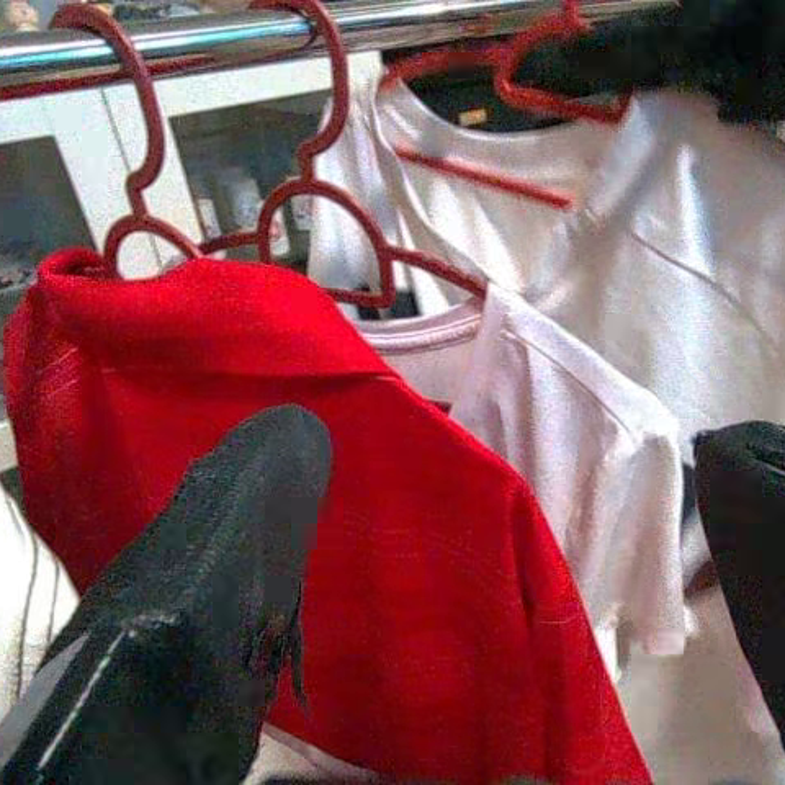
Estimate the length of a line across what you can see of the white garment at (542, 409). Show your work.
Physical size ~ 17.4 cm
Edges: (464, 302), (683, 602)
Size in pixels = sqrt((683 - 464)**2 + (602 - 302)**2) = 371 px
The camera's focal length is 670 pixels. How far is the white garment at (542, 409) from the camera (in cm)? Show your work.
Depth = focal length * physical size / size in pixels = 670 * 17.4 / 371 = 31.4 cm
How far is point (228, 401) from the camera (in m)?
0.295
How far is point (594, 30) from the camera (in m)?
0.293
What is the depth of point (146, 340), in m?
0.287
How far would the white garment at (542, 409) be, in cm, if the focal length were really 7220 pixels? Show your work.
Depth = focal length * physical size / size in pixels = 7220 * 17.4 / 371 = 338.6 cm
